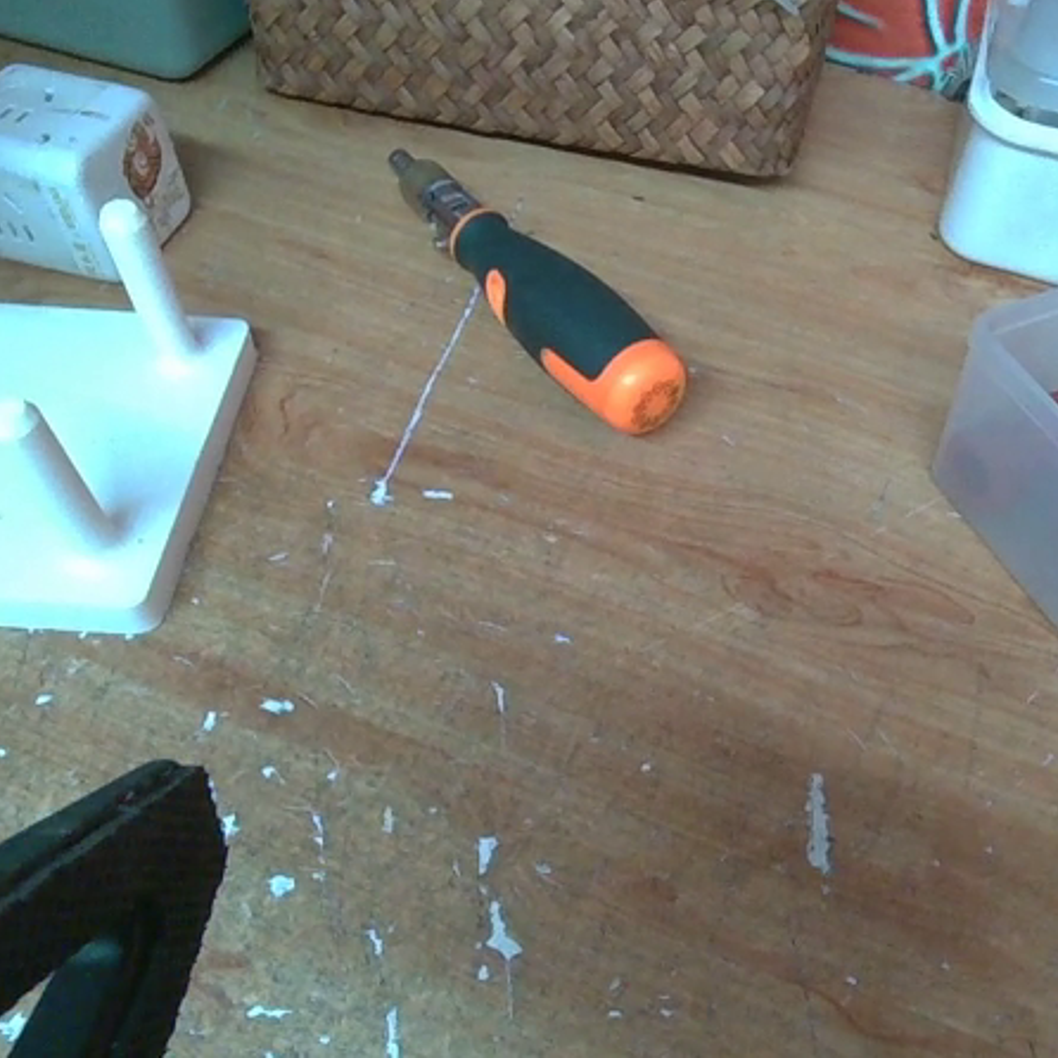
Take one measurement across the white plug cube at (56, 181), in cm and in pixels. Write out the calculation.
Actual span ≈ 7.0 cm
Edge pixels: (39, 263), (78, 77)
Apparent span = √((78 − 39)² + (263 − 77)²) = 190 px
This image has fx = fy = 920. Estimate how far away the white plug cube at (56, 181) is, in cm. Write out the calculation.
Distance = focal length × actual span / apparent span = 920 × 7.0 / 190 = 33.9 cm
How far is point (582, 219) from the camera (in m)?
0.408
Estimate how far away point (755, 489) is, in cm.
32.4
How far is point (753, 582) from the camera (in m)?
0.301
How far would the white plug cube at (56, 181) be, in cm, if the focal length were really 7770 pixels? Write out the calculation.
Distance = focal length × actual span / apparent span = 7770 × 7.0 / 190 = 286.3 cm
